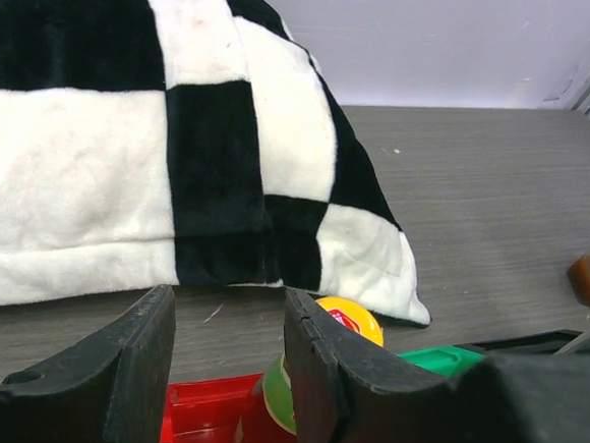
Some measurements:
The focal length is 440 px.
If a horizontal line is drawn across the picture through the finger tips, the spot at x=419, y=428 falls below it.
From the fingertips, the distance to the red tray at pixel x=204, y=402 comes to 167 millimetres.
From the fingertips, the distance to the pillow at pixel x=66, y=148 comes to 183 millimetres.
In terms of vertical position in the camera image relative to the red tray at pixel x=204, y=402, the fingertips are further up.
